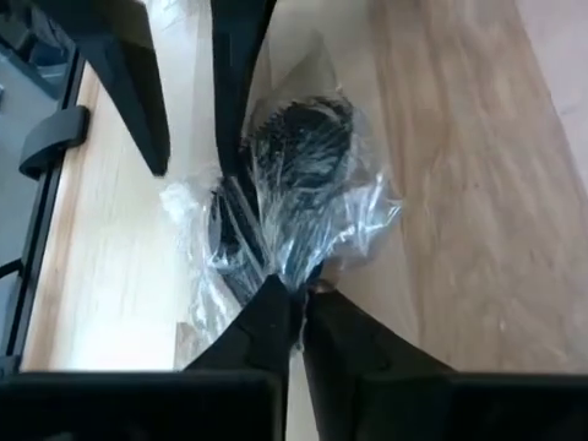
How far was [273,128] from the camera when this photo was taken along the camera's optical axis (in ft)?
0.453

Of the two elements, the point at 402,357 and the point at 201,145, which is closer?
the point at 402,357

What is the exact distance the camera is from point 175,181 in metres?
0.175

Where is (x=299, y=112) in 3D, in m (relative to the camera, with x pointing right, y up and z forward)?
(0.002, 0.037, 0.136)

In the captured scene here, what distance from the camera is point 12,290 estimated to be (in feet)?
0.666

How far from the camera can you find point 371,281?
12.3 cm

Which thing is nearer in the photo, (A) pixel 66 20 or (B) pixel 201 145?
(A) pixel 66 20

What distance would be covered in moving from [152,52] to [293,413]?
146 mm

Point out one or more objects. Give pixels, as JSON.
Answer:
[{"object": "clear wrap", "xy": [297, 241]}]

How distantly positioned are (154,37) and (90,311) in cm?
15.8

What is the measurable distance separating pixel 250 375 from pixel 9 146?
8.628 ft

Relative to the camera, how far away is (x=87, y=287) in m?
0.179

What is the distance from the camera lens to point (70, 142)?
0.724ft

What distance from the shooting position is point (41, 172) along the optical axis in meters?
0.237

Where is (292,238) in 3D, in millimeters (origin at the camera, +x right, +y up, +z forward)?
(-1, -5, 115)

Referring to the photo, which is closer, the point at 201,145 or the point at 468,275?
the point at 468,275

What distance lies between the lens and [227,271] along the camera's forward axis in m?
0.138

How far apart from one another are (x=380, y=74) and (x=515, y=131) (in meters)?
0.050
